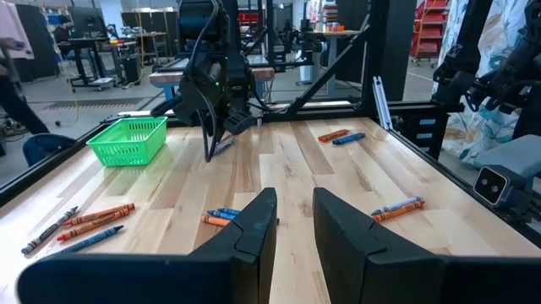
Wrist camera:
**Question:** How far left or right should I steer the arm to line up with the grey crayon at <35, 243>, in cm?
**Answer:** 31.0 cm left

**Question:** how much to move the arm left or right and up or down so it lines up with the orange paper-wrapped wax crayon at <416, 205>
Measure in cm.
**Answer:** 19.5 cm right; 14.7 cm down

**Question:** Along the gripper's pointing direction, how far is the fingertip plane from the grey crayon at <35, 243>, in cm?
**Answer:** 18.5 cm

**Question:** If I'm looking through this camera, how far away is the orange paper-wrapped wax crayon at <416, 205>, in cm?
**Answer:** 38.9 cm

